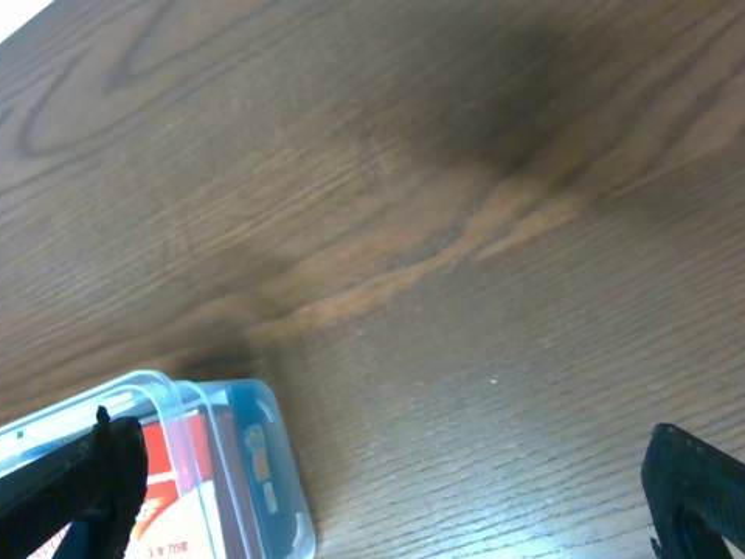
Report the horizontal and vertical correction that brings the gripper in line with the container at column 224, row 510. Left 84 mm and down 135 mm.
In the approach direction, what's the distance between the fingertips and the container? 104 mm.
